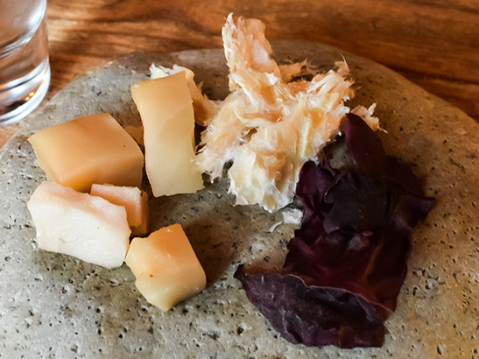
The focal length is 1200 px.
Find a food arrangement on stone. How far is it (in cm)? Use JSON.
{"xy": [244, 258], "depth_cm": 29.5}
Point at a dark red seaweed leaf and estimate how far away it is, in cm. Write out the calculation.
Location: (343, 245)
Endpoints: (307, 344), (381, 139)
Size in the image = √((381 - 307)² + (344 - 139)²) = 218 px
True size ≈ 5.2 cm
Distance from the camera = focal length × true size / size in the image = 1200 × 5.2 / 218 = 28.6 cm
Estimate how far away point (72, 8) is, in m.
0.370
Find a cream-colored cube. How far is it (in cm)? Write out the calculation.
Location: (167, 134)
Endpoints: (159, 78), (177, 193)
Size in the image = √((177 - 159)² + (193 - 78)²) = 116 px
True size ≈ 2.9 cm
Distance from the camera = focal length × true size / size in the image = 1200 × 2.9 / 116 = 30.0 cm
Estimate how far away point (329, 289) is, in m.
0.278
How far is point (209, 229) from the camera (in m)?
0.300
